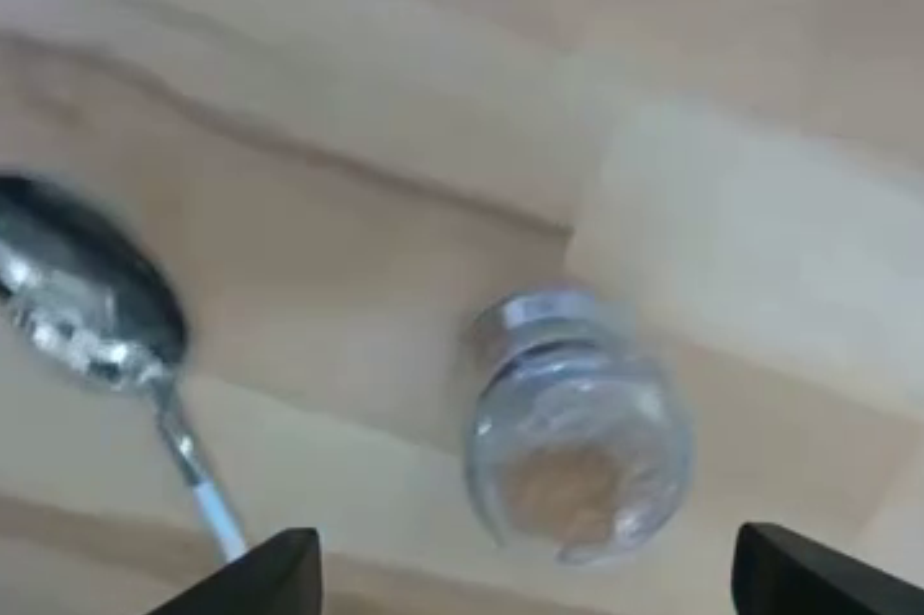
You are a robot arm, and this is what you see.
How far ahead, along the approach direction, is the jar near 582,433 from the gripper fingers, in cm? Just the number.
4.8

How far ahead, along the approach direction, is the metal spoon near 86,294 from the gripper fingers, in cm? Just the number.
6.5

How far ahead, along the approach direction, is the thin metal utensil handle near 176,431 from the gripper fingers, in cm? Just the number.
8.4

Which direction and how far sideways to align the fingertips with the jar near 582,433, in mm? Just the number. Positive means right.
11

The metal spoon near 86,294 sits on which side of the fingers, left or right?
left

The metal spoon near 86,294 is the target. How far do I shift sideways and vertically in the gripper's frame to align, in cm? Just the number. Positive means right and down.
[-8.4, -2.3]

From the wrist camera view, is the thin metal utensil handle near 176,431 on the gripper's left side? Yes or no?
yes

